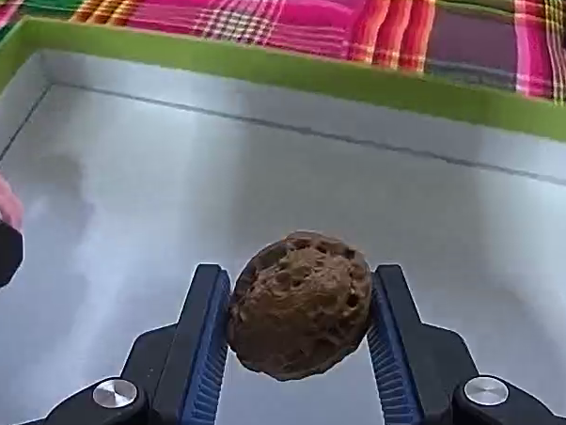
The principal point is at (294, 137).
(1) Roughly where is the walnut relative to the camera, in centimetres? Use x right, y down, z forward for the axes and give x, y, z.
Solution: [0.1, 3.2, 10.3]
